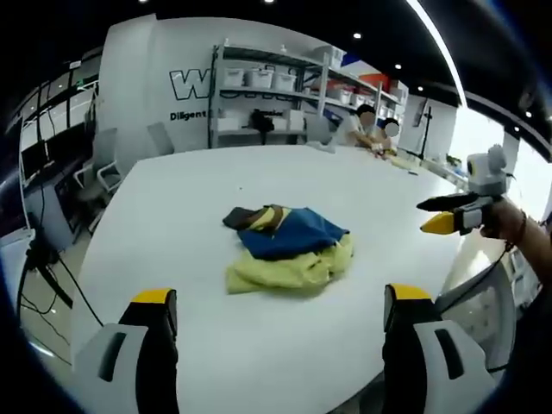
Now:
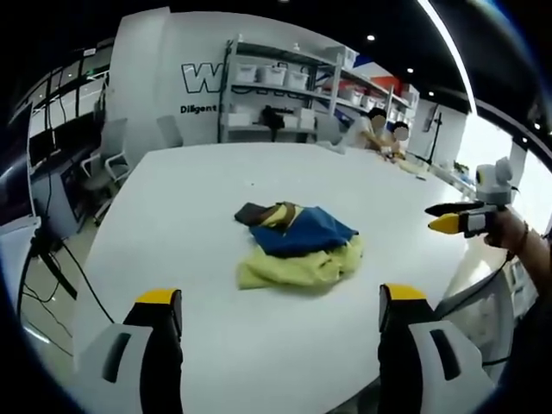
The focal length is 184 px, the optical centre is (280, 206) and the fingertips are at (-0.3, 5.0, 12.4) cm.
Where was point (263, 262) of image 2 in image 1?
[252, 266]
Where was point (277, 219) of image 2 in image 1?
[264, 222]
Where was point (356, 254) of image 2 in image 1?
[346, 254]
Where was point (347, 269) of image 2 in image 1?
[336, 269]
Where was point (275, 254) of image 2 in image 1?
[263, 258]
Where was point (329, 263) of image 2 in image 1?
[319, 264]
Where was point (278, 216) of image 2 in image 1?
[265, 219]
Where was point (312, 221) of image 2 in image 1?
[300, 222]
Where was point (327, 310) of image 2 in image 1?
[319, 312]
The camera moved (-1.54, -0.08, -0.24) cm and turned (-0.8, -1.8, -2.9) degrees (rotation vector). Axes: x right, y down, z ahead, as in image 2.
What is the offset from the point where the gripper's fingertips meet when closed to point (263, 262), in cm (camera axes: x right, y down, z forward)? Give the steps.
In image 1: (252, 266)
Lens distortion: small
Without the rotation = (252, 266) rotated by (0.8, 1.8, 2.9) degrees = (255, 262)
Disparity in x = 255 − 263 = -8 px, too small to triangulate
Depth by eye ≈ 31.3 cm
Right of the camera ≈ -2.9 cm
Down from the camera ≈ 9.9 cm
From the fingertips = (right, down, depth) − fingertips = (-2.9, 9.9, 31.3) − (-0.3, 5.0, 12.4) = (-2.6, 4.9, 18.9) cm
Between the fingers? no
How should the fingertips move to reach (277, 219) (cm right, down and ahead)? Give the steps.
In image 1: (264, 222)
Lens distortion: small
Without the rotation = (264, 222) rotated by (0.8, 1.8, 2.9) degrees = (269, 219)
Disparity in x = 269 − 277 = -8 px, too small to triangulate
Depth by eye ≈ 38.2 cm
Right of the camera = (x − centre x) × depth ÷ focal length = (277 − 280) × 38.2 ÷ 184 = -0.6 cm
Down from the camera = (y − centre y) × depth ÷ focal length = (219 − 206) × 38.2 ÷ 184 = 2.7 cm
From the fingertips = (right, down, depth) − fingertips = (-0.6, 2.7, 38.2) − (-0.3, 5.0, 12.4) = (-0.3, -2.3, 25.8) cm
Between the fingers? no
